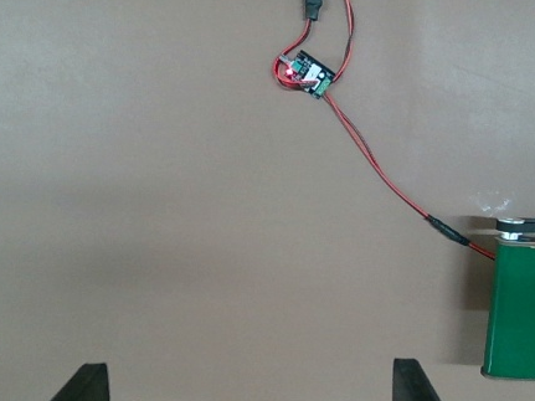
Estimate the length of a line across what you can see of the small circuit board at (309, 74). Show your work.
True size ≈ 4.8 cm
Endpoints: (292, 62), (326, 86)
Size in the image = √((326 − 292)² + (86 − 62)²) = 42 px
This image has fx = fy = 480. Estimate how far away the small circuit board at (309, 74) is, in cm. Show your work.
Depth = focal length × true size / size in the image = 480 × 4.8 / 42 = 54.9 cm
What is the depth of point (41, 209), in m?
0.581
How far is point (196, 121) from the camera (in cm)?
56.5
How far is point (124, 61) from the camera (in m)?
0.556
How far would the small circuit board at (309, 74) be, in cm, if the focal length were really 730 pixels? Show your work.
Depth = focal length × true size / size in the image = 730 × 4.8 / 42 = 83.4 cm
